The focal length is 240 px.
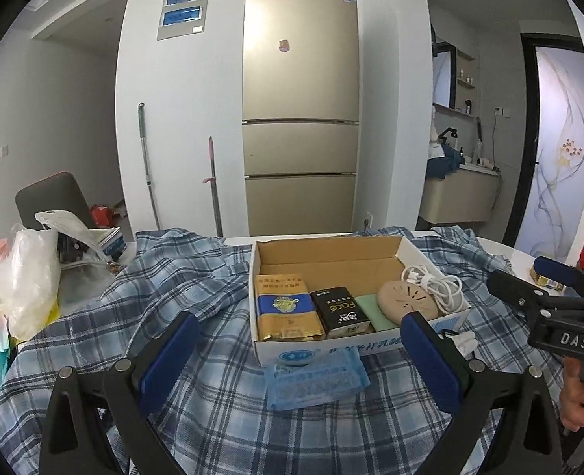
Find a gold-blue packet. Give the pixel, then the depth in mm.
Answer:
[287, 308], 218 mm

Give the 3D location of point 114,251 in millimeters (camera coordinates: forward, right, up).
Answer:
(366, -336, -24)

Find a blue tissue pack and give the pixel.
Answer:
(314, 379)

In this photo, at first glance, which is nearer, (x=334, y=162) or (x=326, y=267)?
(x=326, y=267)

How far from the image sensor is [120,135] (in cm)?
123.0

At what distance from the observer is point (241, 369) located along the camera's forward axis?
0.653ft

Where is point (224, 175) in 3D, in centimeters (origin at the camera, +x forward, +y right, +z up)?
(150.1, -43.9, 40.5)

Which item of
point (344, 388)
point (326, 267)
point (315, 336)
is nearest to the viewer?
point (344, 388)

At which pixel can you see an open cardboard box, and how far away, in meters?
(328,253), 0.363 meters

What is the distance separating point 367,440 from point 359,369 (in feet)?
0.21

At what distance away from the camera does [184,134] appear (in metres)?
1.34

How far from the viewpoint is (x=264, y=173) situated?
3.424ft

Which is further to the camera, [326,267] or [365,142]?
[365,142]

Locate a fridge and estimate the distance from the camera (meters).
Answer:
[301, 107], 0.933 meters

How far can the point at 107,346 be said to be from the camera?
17.9cm

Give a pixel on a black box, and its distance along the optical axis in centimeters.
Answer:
(338, 310), 24.6 centimeters

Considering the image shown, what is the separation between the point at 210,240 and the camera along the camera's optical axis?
16.12 inches

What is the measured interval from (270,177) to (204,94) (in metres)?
0.80

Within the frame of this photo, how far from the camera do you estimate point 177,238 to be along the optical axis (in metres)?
0.37

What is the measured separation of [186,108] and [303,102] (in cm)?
82.4

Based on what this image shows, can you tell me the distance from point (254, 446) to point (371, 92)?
1.66m

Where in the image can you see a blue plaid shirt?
(182,276)

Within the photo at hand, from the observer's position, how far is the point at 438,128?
1.51 metres
